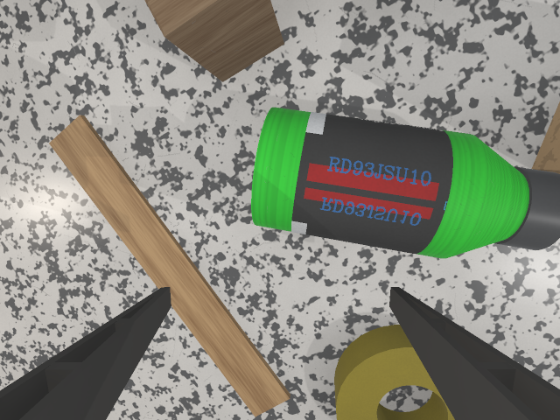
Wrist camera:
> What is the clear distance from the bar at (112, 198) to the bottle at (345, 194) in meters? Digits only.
0.053
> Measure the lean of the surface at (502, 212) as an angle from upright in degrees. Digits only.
62
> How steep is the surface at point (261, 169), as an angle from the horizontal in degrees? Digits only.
1
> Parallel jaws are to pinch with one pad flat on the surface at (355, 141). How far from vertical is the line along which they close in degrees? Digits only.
37
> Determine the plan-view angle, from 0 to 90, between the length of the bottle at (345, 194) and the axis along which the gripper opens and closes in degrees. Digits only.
9
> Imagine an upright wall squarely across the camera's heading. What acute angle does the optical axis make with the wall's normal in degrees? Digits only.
78
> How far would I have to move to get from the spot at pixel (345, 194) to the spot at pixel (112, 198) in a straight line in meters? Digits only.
0.126
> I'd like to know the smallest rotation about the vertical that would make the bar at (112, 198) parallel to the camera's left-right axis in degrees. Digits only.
55
